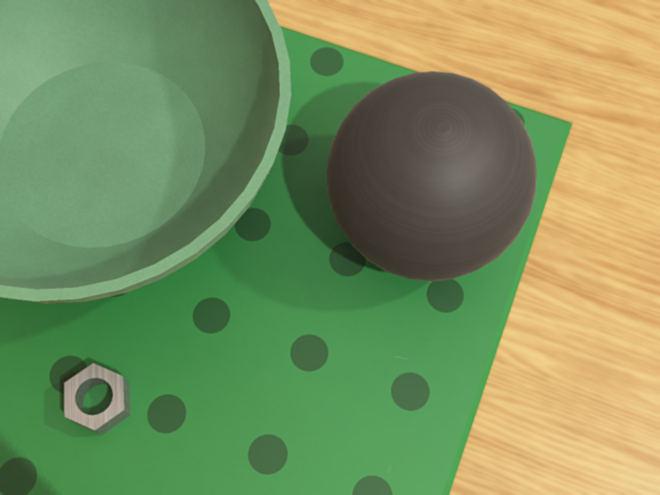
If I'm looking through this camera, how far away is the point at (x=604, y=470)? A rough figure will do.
It's 91 cm away.

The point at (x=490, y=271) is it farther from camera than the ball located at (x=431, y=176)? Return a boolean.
True

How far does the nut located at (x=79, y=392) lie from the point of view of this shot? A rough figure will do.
25 cm, roughly.

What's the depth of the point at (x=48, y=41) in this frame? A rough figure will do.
28 cm, roughly.

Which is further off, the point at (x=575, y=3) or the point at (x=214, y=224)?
The point at (x=575, y=3) is the farther one.

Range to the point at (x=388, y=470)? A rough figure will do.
Close to 24 cm.

